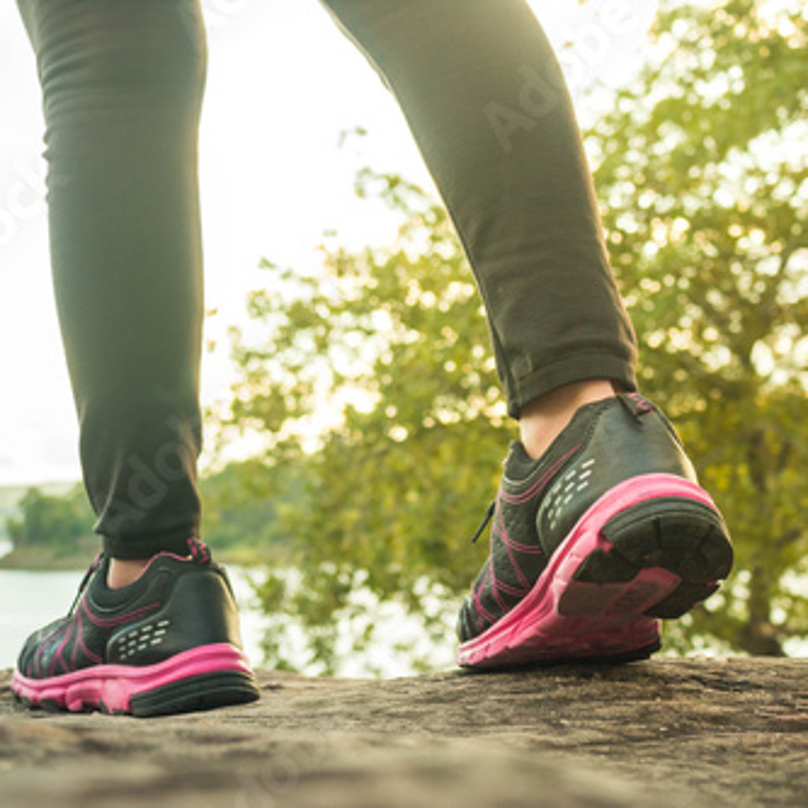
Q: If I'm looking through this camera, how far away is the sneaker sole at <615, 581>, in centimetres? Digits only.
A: 90.1
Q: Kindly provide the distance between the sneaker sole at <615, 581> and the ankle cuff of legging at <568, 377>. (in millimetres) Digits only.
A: 137
